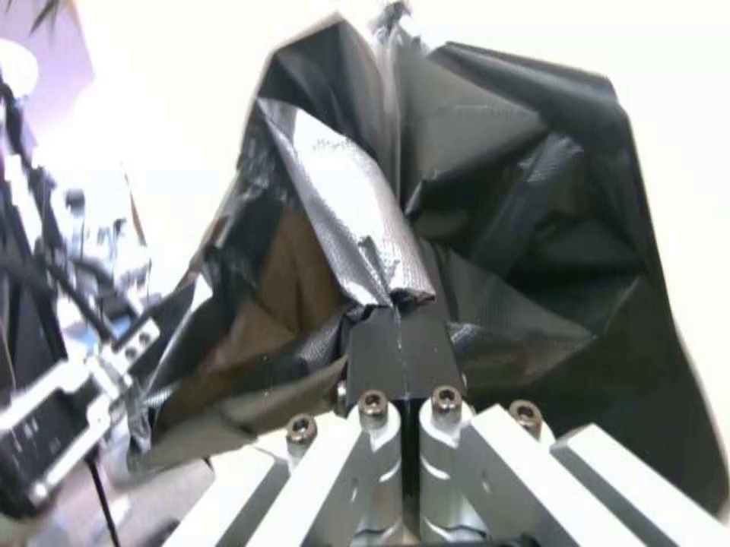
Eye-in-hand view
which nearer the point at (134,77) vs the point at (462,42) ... The point at (462,42)
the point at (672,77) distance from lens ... 27 cm
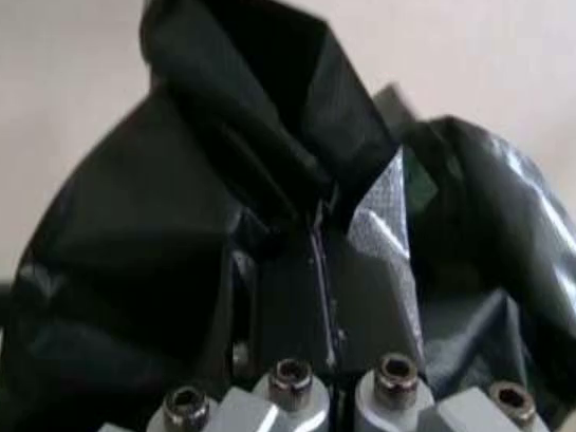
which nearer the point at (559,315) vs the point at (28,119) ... The point at (559,315)
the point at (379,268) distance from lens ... 14 cm
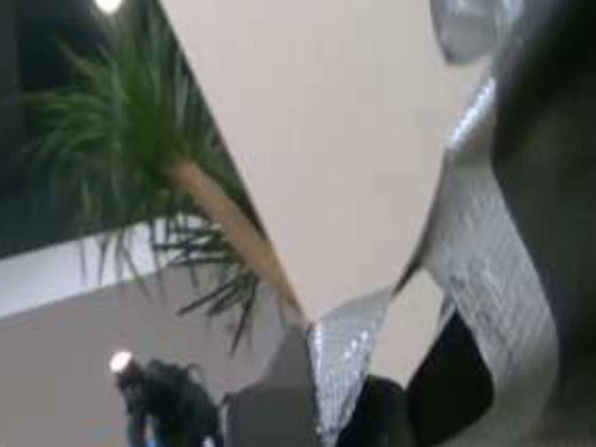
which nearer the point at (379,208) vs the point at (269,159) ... The point at (379,208)
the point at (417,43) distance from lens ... 58 cm
